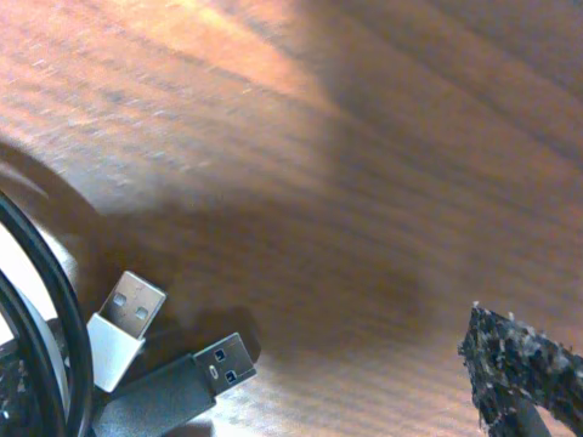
how far left or right do the fingers have to go to be in line with the USB plug at (118, 325)
Answer: 3.3 cm to the left
In the gripper's frame of reference, is the USB plug at (118, 325) up or down from the jaws' axis, and how much?
Answer: 0.8 cm up
How far is the USB plug at (118, 325) from where the picture was taken?
Answer: ~9.4 cm
